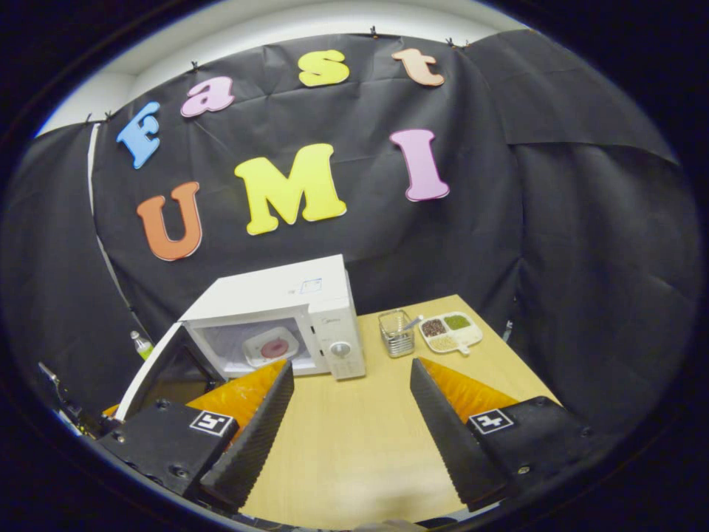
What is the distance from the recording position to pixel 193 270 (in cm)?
71.5

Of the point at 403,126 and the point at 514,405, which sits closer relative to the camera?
the point at 514,405

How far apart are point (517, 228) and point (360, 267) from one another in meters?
0.691

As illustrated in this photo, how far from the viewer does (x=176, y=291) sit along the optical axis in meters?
0.700

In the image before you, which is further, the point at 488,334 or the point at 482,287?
the point at 482,287

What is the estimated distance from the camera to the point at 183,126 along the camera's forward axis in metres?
0.565

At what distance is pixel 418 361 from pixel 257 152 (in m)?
0.857

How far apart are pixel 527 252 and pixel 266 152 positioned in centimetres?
110.7

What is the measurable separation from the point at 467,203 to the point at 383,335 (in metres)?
0.609

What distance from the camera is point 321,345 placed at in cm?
45.9

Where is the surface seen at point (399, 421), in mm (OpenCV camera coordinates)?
(98, 357, 373)

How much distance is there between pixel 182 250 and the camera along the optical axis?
670 mm

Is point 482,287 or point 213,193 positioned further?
point 482,287

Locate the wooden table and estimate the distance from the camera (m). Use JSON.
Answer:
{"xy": [355, 436], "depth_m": 0.351}

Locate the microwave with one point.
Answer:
(281, 318)

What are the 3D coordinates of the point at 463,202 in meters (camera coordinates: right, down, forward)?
(0.405, -0.269, 0.777)

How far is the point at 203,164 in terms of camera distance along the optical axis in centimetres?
65.1

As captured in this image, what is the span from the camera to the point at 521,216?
2.569 ft

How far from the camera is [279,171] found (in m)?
0.729
